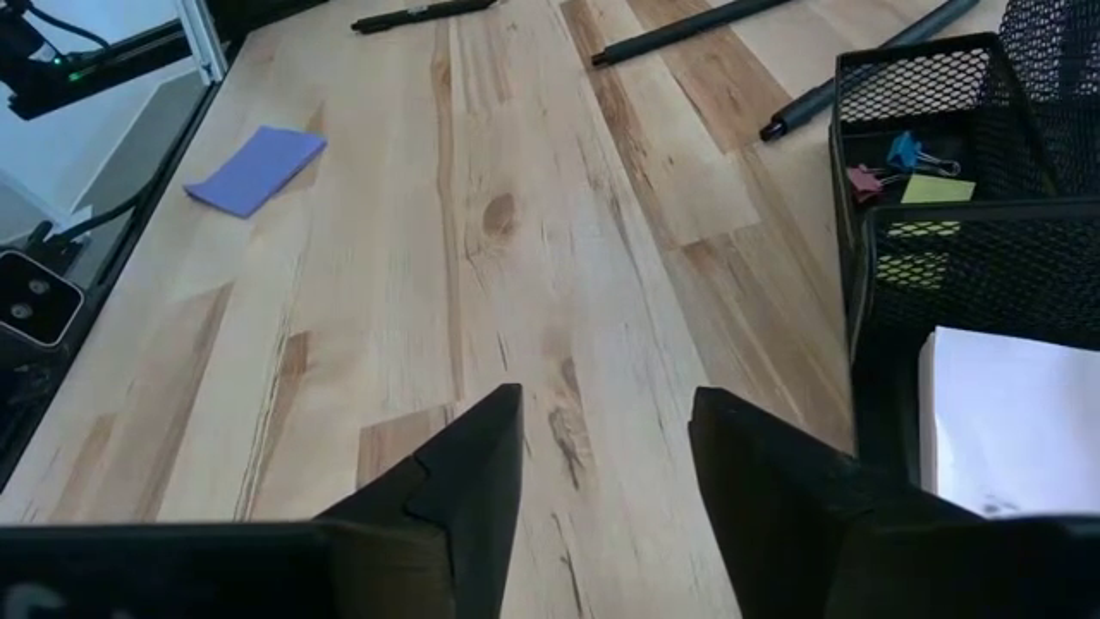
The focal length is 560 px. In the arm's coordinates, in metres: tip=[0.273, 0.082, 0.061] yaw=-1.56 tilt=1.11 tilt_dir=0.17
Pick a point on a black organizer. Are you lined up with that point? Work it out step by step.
Black organizer: pixel (980, 265)
Going straight down, the gripper lands at: (675, 540)
Gap right in the image ≈ 0.093 m
Gap up in the image ≈ 0.046 m
Image right, in the arm's axes = (cos(yaw), sin(yaw)) = (cos(-1.56), sin(-1.56)) = (0.011, -1.000)
Image up, in the arm's axes = (-sin(yaw), cos(yaw)) = (1.000, 0.011)
Move = gap right · image right + gap up · image up = 0.093 · (0.011, -1.000) + 0.046 · (1.000, 0.011) = (0.047, -0.092) m
Goal = tip + move = (0.273, 0.082) + (0.047, -0.092) = (0.320, -0.010) m
Length of the move = √(0.047² + (-0.092)²) = 0.103 m
Lined up (within 0.02 m)? 0.103 ≥ 0.02, so no
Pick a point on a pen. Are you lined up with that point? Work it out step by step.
Pen: pixel (796, 114)
Going straight down, the gripper lands at: (675, 540)
Gap right in the image ≈ 0.081 m
Gap up in the image ≈ 0.177 m
Image right, in the arm's axes = (cos(yaw), sin(yaw)) = (cos(-1.56), sin(-1.56)) = (0.011, -1.000)
Image up, in the arm's axes = (-sin(yaw), cos(yaw)) = (1.000, 0.011)
Move = gap right · image right + gap up · image up = 0.081 · (0.011, -1.000) + 0.177 · (1.000, 0.011) = (0.178, -0.079) m
Goal = tip + move = (0.273, 0.082) + (0.178, -0.079) = (0.451, 0.003) m
Length of the move = √(0.178² + (-0.079)²) = 0.195 m
Lined up (within 0.02 m)? 0.195 ≥ 0.02, so no
